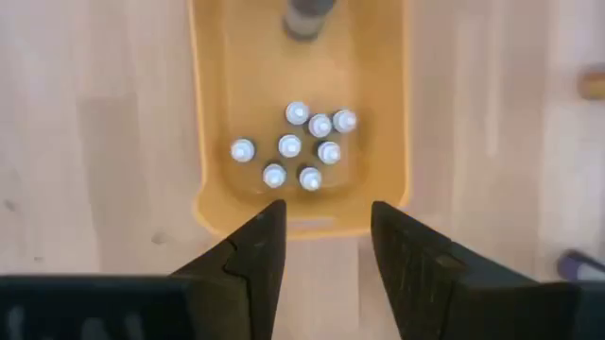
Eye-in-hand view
As viewed by the camera, the white-capped bottle at pixel (242, 146) sits, relative to the gripper fingers, on the left.
In image coordinates, the gripper lies on the following side of the cap at pixel (274, 173): right.
